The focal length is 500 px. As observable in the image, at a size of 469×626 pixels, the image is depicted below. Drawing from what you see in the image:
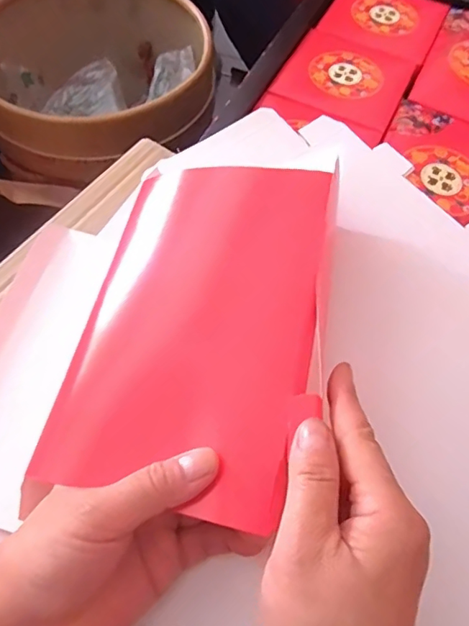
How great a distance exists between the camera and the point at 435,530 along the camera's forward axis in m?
0.291

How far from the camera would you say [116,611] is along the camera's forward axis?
0.746 ft

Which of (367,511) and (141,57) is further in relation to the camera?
(141,57)

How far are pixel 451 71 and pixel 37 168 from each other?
0.498 meters

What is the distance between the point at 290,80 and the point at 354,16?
0.150 m

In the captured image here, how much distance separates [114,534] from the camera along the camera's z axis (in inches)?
8.30

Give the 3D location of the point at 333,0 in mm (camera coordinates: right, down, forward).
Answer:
(120, -380, 610)

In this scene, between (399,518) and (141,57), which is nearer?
(399,518)

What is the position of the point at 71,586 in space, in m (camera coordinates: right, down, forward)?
(-0.067, 0.112, 0.206)

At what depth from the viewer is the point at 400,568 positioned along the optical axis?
0.600 feet

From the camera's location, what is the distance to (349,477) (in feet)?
0.696

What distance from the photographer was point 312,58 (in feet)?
1.811

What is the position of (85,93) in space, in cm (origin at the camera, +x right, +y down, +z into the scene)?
(-21.8, -32.2, 73.8)

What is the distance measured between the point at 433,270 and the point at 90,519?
0.859 feet

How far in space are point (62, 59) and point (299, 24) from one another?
373 millimetres

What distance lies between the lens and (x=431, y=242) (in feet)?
1.145

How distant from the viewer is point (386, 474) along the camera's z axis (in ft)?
0.682

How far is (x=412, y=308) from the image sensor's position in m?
0.337

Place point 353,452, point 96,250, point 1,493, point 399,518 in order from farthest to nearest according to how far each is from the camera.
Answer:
point 96,250 > point 1,493 > point 353,452 > point 399,518

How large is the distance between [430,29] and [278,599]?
642 millimetres

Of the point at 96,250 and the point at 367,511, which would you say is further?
the point at 96,250

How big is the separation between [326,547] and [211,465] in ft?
0.200

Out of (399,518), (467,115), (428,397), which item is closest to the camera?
(399,518)
